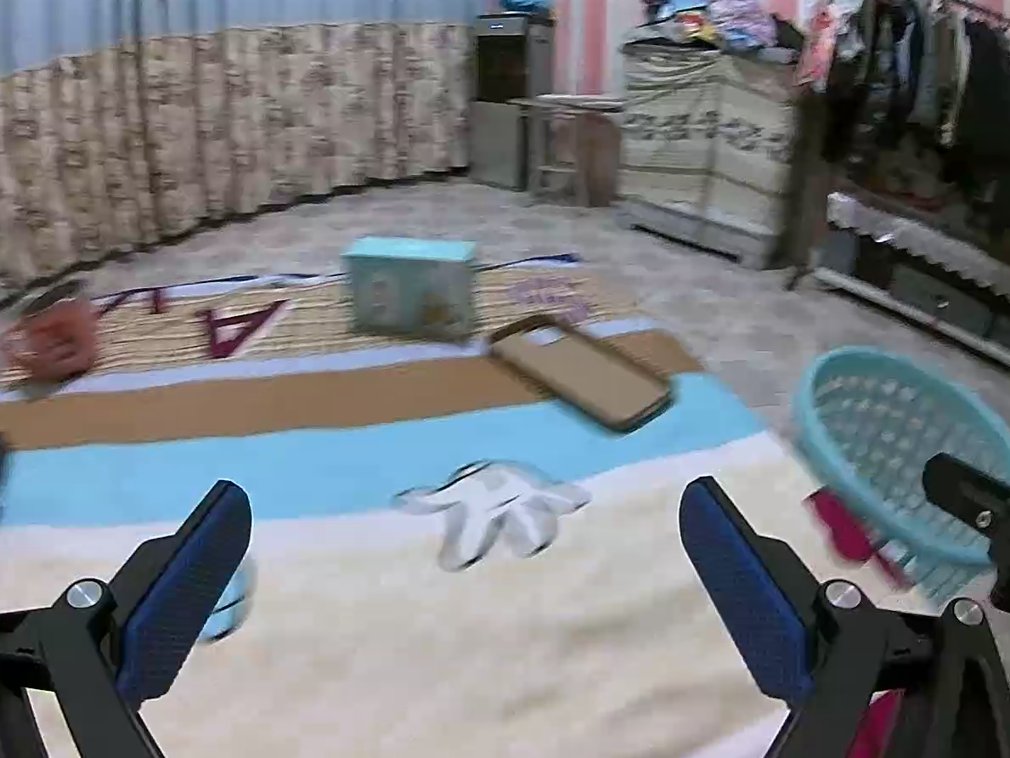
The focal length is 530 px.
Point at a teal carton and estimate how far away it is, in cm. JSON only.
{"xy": [410, 296], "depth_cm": 43.9}
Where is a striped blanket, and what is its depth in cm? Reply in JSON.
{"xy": [377, 655], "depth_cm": 19.4}
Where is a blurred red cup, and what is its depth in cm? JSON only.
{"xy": [50, 337], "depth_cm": 34.2}
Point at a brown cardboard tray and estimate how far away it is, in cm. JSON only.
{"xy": [579, 377], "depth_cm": 38.5}
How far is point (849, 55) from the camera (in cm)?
130.1
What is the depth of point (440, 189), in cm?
288.1
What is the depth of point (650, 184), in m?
2.13
